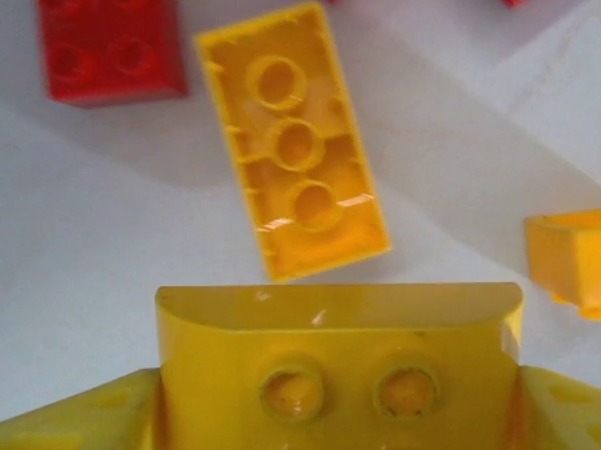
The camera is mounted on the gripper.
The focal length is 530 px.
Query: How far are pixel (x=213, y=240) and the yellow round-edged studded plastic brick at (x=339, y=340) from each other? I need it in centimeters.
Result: 8.5 cm
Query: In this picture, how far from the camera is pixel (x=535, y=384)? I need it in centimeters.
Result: 8.2 cm
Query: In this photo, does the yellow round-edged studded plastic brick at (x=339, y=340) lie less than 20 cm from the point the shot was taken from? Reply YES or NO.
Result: YES
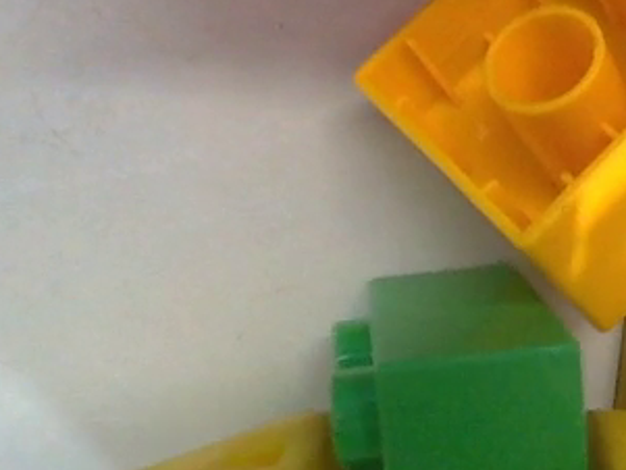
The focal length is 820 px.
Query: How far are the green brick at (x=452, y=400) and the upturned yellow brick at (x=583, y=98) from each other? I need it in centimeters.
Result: 3.1 cm
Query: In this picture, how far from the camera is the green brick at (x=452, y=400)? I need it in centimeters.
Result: 7.6 cm
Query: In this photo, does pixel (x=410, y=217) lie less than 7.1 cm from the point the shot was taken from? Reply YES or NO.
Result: NO
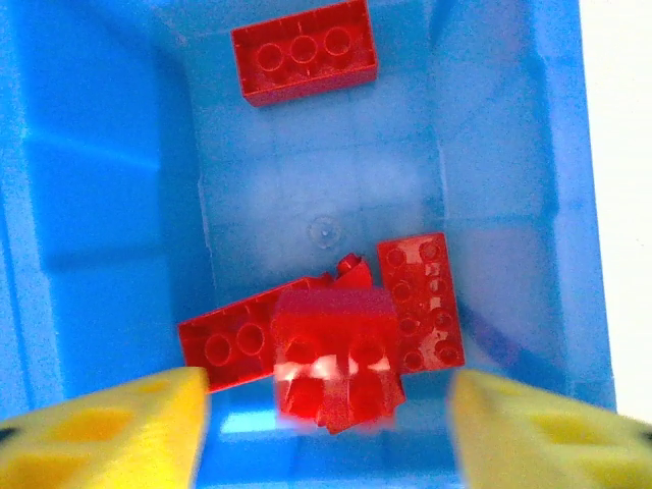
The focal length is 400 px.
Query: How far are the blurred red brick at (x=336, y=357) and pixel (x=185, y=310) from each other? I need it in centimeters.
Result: 9.7 cm
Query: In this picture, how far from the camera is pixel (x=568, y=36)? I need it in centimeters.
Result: 9.3 cm
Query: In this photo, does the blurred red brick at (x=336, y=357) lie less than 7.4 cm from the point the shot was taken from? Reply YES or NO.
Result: NO
